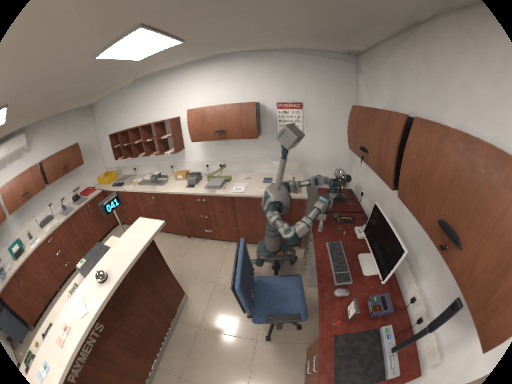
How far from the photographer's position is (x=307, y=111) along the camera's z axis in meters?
2.013

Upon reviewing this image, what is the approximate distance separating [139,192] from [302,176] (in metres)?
2.412

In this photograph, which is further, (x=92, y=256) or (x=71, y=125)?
(x=71, y=125)

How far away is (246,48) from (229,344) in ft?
10.408

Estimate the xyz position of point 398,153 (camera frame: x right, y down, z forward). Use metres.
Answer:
(0.742, -0.200, 0.709)

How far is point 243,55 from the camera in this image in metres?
1.773

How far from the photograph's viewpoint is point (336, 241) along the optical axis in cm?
139.9

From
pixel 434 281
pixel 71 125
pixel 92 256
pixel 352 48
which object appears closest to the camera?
pixel 434 281

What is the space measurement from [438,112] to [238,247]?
1574 mm

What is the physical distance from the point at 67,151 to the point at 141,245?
2876mm

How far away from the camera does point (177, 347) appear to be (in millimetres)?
1156

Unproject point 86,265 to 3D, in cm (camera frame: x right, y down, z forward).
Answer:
(-137.5, 59.6, 89.3)

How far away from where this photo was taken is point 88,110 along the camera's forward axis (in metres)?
2.262

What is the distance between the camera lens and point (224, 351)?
1.174 meters

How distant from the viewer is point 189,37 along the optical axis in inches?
42.70

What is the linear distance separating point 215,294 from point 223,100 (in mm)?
2387

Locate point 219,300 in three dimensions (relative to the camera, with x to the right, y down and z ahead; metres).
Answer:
(-0.403, 1.199, 1.698)

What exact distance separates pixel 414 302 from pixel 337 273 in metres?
0.625

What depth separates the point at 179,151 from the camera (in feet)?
7.817

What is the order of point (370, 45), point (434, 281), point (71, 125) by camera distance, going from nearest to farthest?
point (434, 281) → point (370, 45) → point (71, 125)

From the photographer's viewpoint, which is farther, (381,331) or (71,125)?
(71,125)

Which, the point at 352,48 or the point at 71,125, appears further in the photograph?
the point at 71,125

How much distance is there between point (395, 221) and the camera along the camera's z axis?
113.4 centimetres
